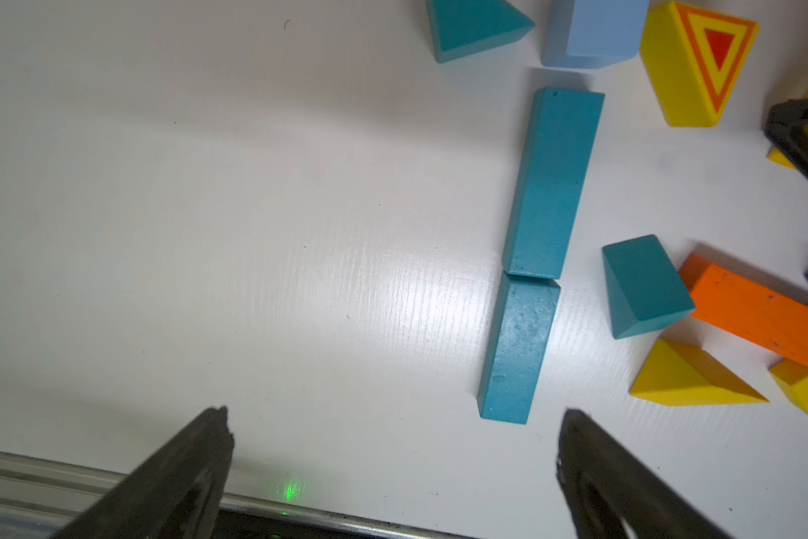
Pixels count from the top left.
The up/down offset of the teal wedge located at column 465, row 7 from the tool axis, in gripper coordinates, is 104 millimeters up.
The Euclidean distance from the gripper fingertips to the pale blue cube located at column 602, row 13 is 164 millimeters.
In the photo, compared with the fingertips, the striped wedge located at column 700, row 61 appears higher.
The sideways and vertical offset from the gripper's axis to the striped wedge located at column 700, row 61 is 128 millimeters to the right and 85 millimeters up.
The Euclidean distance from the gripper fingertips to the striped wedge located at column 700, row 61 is 181 millimeters.
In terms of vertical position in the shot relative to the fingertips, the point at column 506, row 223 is further up.
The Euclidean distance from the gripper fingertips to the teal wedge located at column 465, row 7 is 149 millimeters.
